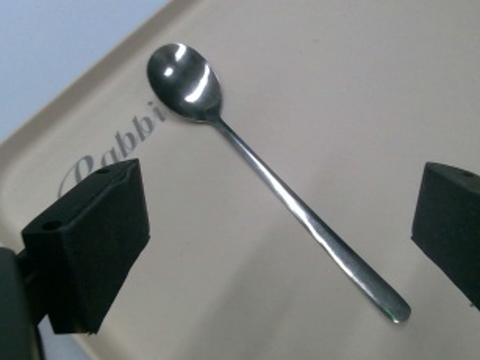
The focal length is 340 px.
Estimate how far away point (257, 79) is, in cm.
20.0
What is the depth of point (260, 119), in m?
0.19
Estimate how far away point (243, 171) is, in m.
0.18
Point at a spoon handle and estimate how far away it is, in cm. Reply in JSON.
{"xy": [376, 288], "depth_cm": 14.6}
